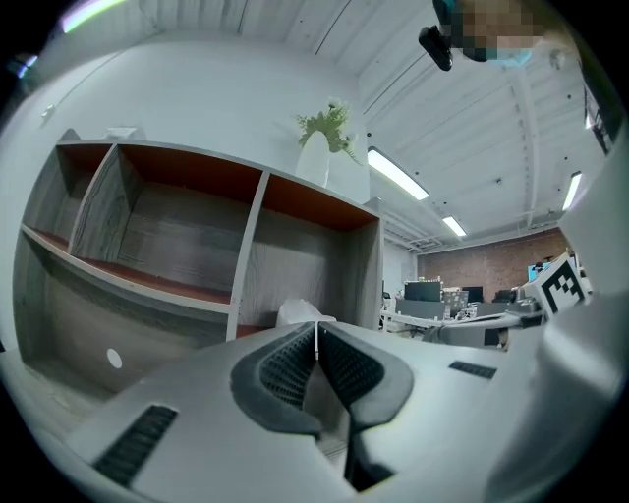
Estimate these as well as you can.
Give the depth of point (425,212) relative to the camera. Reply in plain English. The depth of point (425,212) is 2.63 metres.
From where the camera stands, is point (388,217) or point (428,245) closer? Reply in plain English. Looking at point (388,217) and point (428,245), the camera sits closer to point (388,217).
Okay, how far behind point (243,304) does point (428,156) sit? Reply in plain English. The depth offset of point (428,156) relative to point (243,304) is 1.19 metres.
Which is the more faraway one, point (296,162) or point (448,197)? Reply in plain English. Of point (296,162) and point (448,197), the more distant from the viewpoint is point (448,197).
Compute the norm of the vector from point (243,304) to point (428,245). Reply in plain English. Between point (243,304) and point (428,245), the distance is 5.13 metres.
